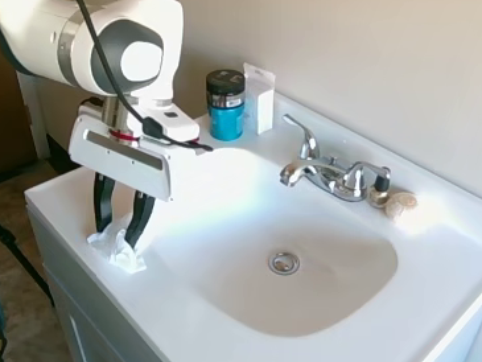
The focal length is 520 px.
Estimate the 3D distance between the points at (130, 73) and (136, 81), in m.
0.01
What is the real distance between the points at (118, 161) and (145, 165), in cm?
4.9
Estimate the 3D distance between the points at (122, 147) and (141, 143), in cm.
5.0
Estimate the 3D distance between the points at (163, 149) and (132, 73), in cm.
11.1
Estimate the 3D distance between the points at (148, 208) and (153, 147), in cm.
9.8
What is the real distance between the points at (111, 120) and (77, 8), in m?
0.15
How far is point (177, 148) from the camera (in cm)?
65.1
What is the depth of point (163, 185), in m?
0.66
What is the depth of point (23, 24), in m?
0.57
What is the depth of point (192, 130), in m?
0.67
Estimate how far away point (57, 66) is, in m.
0.57
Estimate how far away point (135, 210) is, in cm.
70.2
